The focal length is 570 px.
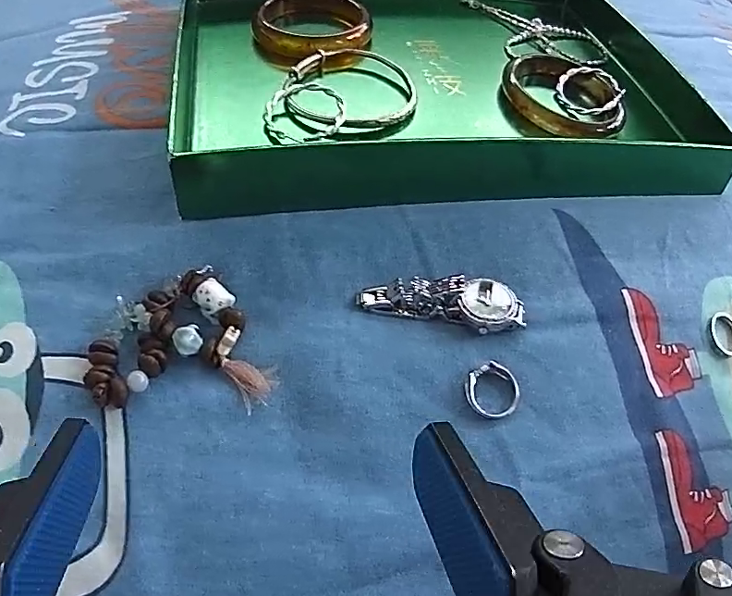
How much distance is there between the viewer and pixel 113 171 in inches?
9.55

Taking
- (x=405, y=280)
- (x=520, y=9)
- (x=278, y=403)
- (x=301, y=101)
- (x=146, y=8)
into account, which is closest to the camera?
(x=278, y=403)

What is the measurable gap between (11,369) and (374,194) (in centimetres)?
16.3

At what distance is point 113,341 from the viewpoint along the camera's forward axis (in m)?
0.19

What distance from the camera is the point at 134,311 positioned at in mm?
198

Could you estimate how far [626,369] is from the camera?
0.689 feet

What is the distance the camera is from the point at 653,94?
0.33 metres

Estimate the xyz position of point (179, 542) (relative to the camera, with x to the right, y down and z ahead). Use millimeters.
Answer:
(-56, 78, 162)

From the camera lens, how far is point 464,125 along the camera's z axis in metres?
0.28

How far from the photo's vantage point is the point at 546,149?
9.25 inches

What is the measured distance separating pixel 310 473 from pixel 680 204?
23.3 centimetres

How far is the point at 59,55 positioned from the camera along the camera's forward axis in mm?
307

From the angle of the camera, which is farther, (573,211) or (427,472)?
(573,211)

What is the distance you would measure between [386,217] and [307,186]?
0.04m

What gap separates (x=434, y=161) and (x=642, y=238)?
0.363 feet

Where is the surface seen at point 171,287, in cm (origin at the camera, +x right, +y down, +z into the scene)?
(-7.4, -0.4, 21.0)

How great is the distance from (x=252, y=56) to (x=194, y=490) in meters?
0.25

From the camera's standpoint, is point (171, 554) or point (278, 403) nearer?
point (171, 554)

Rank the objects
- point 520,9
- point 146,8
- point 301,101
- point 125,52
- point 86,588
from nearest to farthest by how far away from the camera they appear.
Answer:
point 86,588 → point 301,101 → point 125,52 → point 146,8 → point 520,9

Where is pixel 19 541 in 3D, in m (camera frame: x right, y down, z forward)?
(-0.049, 0.037, 0.066)

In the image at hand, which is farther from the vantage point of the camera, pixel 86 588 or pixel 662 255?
pixel 662 255

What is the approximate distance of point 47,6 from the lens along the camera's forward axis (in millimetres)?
359

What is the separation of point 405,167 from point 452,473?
0.16 m
